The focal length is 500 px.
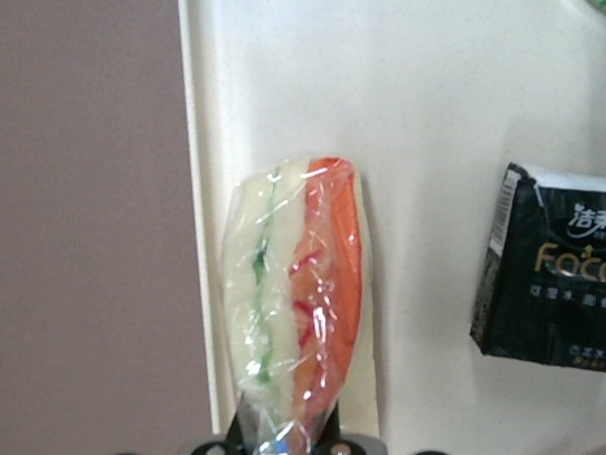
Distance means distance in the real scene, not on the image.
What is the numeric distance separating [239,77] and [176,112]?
0.101 feet

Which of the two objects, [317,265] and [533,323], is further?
[533,323]

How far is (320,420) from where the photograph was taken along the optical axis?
4.84 inches

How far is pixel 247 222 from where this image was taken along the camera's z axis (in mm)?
168

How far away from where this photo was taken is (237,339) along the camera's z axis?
14.2cm

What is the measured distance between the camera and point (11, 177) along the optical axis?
0.223 metres

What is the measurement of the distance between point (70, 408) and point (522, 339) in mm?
207

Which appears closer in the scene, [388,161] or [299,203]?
[299,203]

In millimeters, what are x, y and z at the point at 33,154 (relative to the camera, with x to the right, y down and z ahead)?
(-116, -32, 220)

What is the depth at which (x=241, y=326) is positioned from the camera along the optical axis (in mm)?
144

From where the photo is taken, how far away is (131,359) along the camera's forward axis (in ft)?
0.767

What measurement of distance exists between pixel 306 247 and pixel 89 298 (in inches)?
4.95

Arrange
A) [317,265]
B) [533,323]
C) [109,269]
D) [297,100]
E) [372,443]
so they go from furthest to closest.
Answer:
[109,269]
[297,100]
[533,323]
[317,265]
[372,443]

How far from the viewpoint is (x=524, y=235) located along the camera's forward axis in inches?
7.04

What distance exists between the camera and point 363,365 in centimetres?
20.3

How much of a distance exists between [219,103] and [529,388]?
183 mm

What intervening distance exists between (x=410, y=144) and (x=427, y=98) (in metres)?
0.020

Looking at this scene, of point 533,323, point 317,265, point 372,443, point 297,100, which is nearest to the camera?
point 372,443

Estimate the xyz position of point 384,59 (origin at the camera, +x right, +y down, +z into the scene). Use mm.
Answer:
(32, -67, 199)

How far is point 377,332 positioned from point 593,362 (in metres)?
0.086

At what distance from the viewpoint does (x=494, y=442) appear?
0.224 meters

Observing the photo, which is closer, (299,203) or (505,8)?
(299,203)

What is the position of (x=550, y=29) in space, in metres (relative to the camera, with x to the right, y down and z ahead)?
(0.096, -0.077, 0.190)
